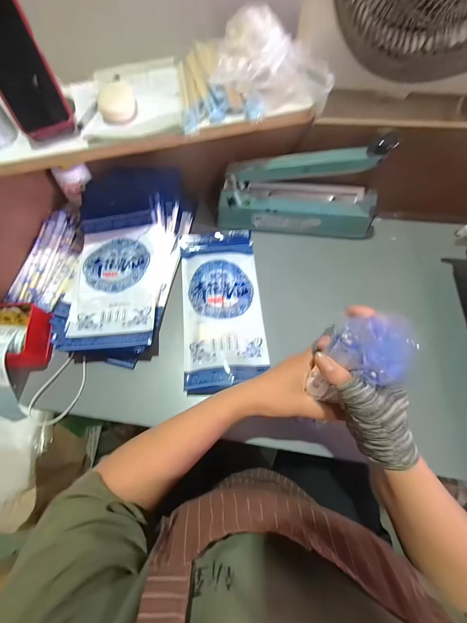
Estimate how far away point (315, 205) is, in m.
0.47
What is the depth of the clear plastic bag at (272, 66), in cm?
39.5
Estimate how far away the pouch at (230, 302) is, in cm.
48.0
